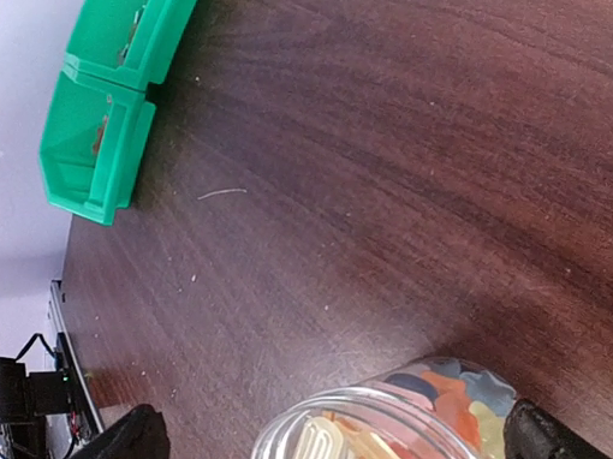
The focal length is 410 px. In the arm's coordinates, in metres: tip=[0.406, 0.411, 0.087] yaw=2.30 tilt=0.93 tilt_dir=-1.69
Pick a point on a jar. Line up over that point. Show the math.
Jar: at (410, 435)
Where the gripper would land: (344, 427)
Offset right in the image: about 0.018 m
Offset up in the image: about 0.000 m
Image right, in the arm's axes = (cos(yaw), sin(yaw)) = (cos(2.30), sin(2.30)) = (-0.666, 0.746)
Image up, in the arm's axes = (-sin(yaw), cos(yaw)) = (-0.746, -0.666)
Move = offset right * image right + offset up * image up = 0.018 * (-0.666, 0.746) + 0.000 * (-0.746, -0.666) = (-0.012, 0.013) m
Goal = tip + move = (0.406, 0.411) + (-0.012, 0.013) = (0.394, 0.424) m
Length of the move = sqrt((-0.012)^2 + 0.013^2) = 0.018 m
Lined up before moving (within 0.02 m)? 0.018 < 0.02, so yes
